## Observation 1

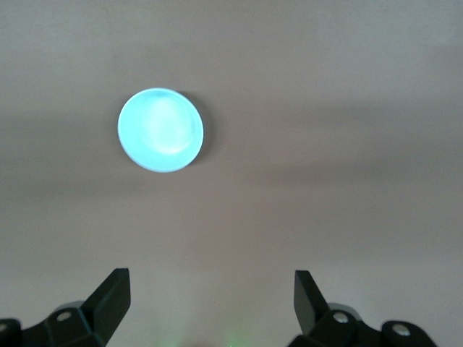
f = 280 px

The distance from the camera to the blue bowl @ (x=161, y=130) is 44 centimeters.
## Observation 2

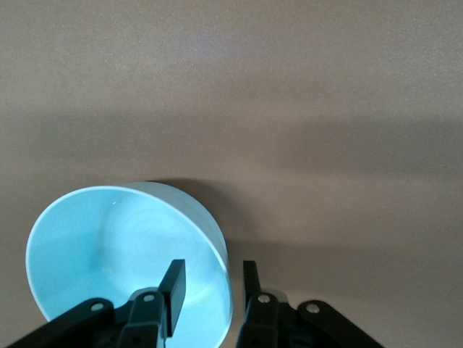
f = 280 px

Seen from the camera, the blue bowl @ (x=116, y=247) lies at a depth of 19 centimeters.
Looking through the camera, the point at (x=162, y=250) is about 19 centimeters away.
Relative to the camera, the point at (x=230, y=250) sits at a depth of 18 centimeters.
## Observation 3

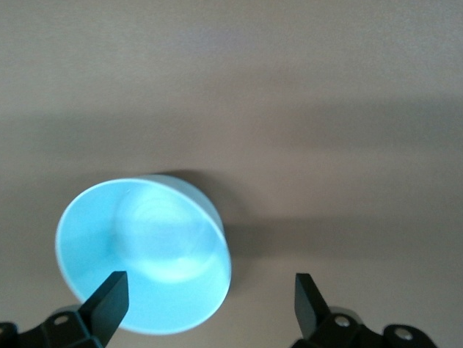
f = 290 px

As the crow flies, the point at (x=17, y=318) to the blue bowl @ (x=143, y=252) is 16 centimeters.
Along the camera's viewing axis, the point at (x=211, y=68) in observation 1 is 41 centimeters out.
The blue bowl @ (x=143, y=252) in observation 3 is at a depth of 23 centimeters.
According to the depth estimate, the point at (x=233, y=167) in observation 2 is 17 centimeters from the camera.
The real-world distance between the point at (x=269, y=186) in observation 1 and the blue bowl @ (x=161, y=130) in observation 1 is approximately 20 centimeters.
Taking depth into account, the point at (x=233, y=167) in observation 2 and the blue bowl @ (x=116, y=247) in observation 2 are 10 centimeters apart.
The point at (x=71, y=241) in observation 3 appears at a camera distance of 20 centimeters.
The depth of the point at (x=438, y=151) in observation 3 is 19 centimeters.
